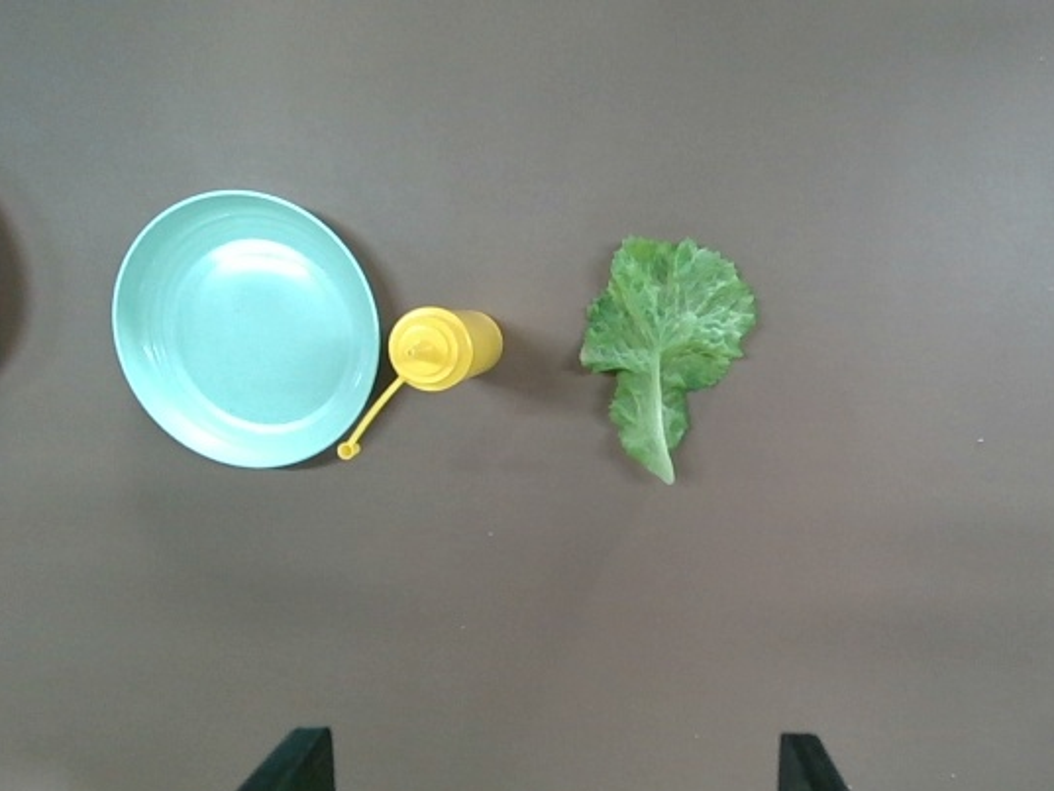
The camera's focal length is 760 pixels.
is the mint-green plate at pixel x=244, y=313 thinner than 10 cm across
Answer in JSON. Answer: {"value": false}
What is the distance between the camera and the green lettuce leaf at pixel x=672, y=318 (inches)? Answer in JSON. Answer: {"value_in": 21.4}
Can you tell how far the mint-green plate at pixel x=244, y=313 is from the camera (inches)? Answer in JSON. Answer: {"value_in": 22.4}
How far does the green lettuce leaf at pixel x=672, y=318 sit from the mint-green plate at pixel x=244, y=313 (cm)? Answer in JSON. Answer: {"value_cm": 32.1}
